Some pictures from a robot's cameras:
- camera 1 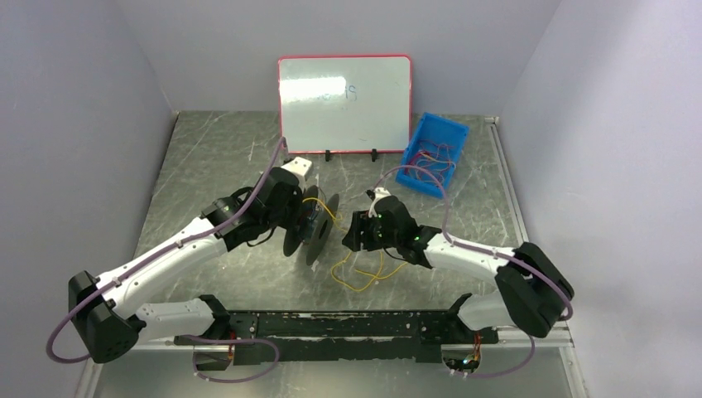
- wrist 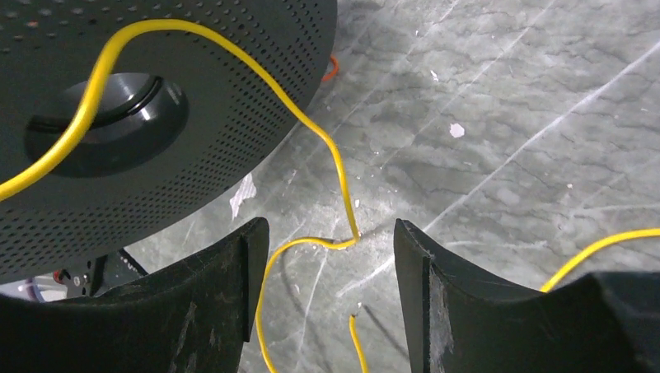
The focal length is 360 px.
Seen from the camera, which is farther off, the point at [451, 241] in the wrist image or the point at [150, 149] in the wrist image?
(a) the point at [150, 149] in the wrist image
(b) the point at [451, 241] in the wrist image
(b)
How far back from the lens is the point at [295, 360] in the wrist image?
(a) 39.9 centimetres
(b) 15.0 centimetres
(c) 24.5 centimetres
(c)
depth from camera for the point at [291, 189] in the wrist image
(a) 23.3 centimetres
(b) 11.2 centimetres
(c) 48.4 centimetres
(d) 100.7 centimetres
(a)
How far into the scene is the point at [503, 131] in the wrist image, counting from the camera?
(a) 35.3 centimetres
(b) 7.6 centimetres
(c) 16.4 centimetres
(c)
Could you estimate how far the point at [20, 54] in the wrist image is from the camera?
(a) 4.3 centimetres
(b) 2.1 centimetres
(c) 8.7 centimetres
(c)
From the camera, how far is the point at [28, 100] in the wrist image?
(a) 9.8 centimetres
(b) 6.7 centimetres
(a)
